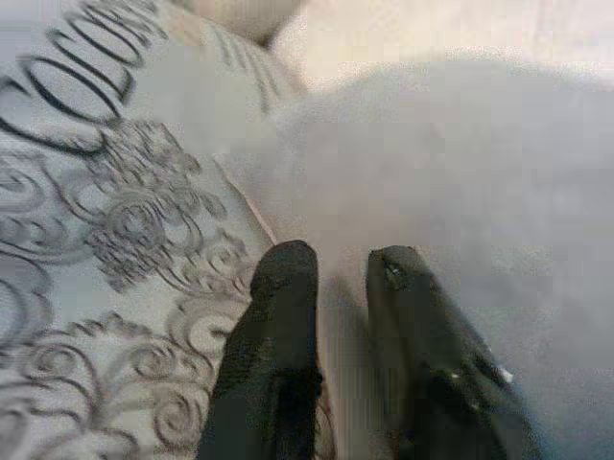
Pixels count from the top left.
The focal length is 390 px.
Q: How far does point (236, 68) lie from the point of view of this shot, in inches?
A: 16.0 in.
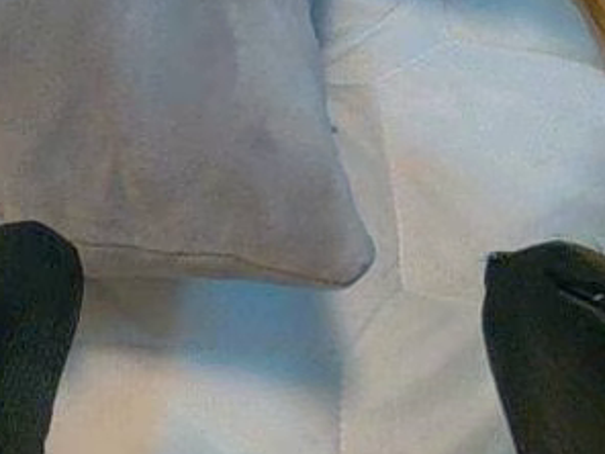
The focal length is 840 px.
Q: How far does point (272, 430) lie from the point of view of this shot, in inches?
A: 10.0 in.
